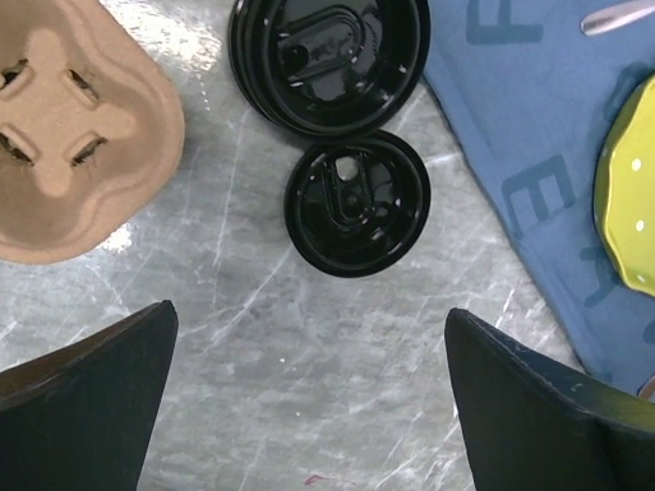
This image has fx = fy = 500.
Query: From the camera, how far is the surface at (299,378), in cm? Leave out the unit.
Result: 33.8
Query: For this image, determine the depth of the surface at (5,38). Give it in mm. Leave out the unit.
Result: 202
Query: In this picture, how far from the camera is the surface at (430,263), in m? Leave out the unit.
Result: 0.343
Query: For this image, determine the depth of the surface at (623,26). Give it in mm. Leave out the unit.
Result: 329
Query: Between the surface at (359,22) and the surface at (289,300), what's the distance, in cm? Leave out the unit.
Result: 17.0
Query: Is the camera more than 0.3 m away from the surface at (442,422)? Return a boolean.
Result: true
